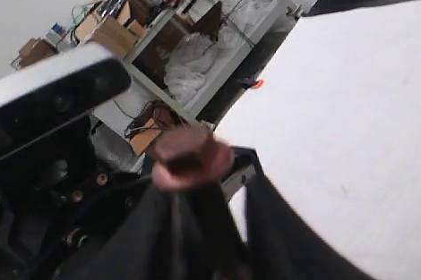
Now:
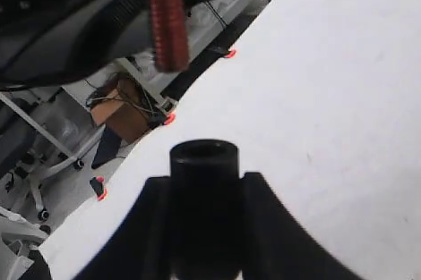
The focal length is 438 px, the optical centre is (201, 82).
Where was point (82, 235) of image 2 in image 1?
hidden
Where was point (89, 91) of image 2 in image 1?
[126, 122]
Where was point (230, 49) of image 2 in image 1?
[257, 79]
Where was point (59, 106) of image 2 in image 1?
[100, 138]
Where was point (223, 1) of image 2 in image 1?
[249, 22]
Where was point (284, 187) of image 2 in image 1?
[321, 221]
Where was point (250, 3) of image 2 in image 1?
[276, 20]
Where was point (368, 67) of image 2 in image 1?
[394, 93]
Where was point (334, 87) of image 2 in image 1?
[362, 115]
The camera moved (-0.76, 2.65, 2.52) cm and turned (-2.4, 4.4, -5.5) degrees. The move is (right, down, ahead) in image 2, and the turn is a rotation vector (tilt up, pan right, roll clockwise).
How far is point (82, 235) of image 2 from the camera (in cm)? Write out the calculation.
In image 1: hidden, so can't triangulate
Depth by eye: about 61.6 cm
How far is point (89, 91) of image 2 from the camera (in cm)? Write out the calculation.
In image 1: (126, 122)
Lens distortion: small
Corrected for the turn = (126, 122) rotated by (2.4, -4.4, 5.5) degrees = (88, 95)
Disparity in y = 95 - 91 = 4 px, too small to triangulate
Depth by eye: about 260.4 cm
